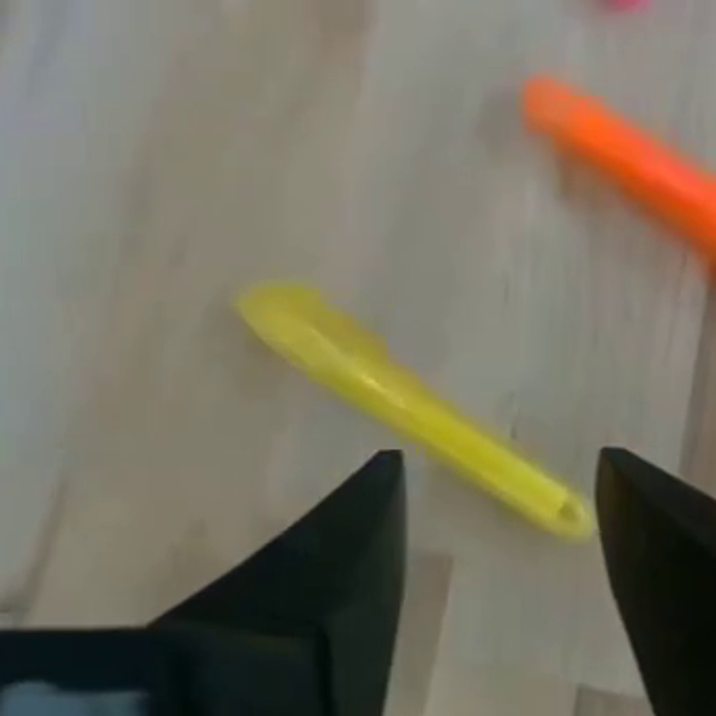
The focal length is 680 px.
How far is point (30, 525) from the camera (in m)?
0.145
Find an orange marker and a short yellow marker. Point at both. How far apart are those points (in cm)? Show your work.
Orange marker: pixel (692, 202), depth: about 14.1 cm
Short yellow marker: pixel (411, 425), depth: about 14.0 cm
Gap across the image: about 7.5 cm
Depth gap = 14.1 - 14.0 = 0.1 cm
Distance = sqrt(gap across the image^2 + depth gap^2) = sqrt(7.5^2 + 0.1^2) = 7.5 cm
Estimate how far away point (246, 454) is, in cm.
14.6
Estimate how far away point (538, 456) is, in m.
0.144
